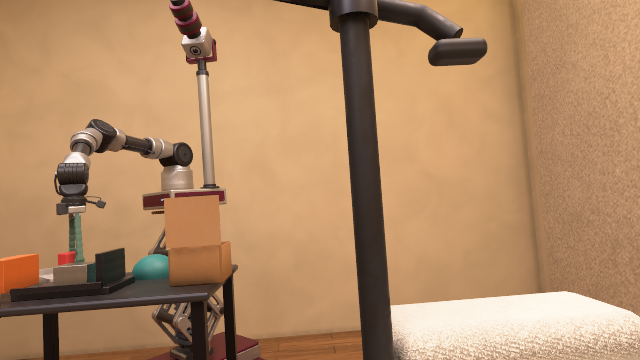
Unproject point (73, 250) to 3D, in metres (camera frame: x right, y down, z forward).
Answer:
(-0.781, 0.223, 1.204)

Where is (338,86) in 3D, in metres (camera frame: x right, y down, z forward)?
(0.142, -0.718, 2.917)

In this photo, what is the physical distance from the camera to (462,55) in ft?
2.960

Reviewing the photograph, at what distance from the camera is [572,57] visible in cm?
212.6

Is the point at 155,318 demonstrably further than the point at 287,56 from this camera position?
No

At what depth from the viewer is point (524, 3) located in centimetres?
252.6

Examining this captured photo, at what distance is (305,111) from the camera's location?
113.85 inches

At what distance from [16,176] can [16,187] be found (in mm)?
80

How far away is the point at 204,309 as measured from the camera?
846 millimetres

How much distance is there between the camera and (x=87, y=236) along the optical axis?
2.753 m

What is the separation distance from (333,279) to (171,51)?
2101 mm

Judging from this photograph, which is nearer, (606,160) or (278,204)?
(606,160)

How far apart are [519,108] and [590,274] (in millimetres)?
1399

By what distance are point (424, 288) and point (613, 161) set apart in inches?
58.43

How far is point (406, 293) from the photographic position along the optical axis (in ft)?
9.331

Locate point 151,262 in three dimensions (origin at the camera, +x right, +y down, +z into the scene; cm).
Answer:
(-46.9, 23.0, 105.8)

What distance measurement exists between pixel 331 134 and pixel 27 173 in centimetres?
223.5

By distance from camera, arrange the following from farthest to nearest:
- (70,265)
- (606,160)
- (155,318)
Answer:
(606,160)
(155,318)
(70,265)

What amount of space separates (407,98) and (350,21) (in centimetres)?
221.2

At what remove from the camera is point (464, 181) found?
2.920m

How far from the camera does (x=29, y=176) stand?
2.759m

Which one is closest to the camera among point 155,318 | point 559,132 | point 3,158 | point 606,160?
point 155,318

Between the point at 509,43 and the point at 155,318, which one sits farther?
the point at 509,43
